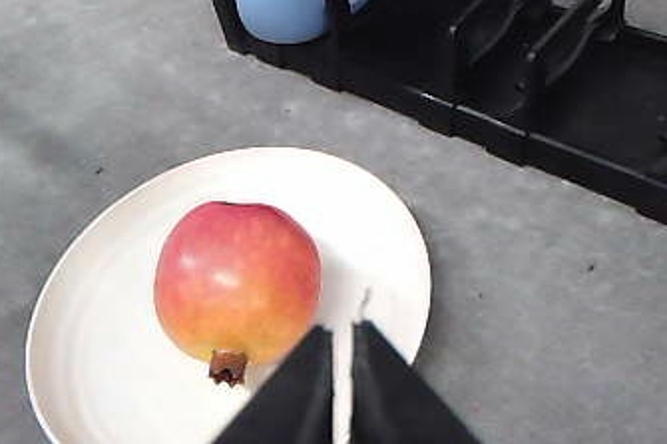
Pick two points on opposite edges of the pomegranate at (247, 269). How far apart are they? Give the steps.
Real span: about 7.6 cm
Edge pixels: (180, 346), (292, 220)
Span in the image = sqrt((292 - 180)^2 + (346 - 220)^2) = 169 px
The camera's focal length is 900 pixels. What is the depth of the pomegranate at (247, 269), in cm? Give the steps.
Distance from the camera = focal length * real span / span in the image = 900 * 7.6 / 169 = 40.5 cm
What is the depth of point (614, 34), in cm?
54.0
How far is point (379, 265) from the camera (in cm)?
46.1
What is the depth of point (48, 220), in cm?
53.7
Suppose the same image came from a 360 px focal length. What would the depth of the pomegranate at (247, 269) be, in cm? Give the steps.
Distance from the camera = focal length * real span / span in the image = 360 * 7.6 / 169 = 16.2 cm
